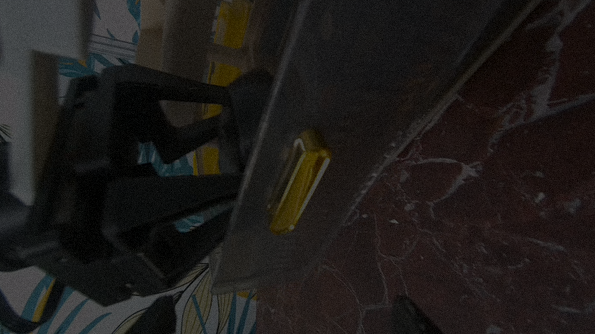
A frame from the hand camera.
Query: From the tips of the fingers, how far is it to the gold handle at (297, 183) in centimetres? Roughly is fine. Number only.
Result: 4
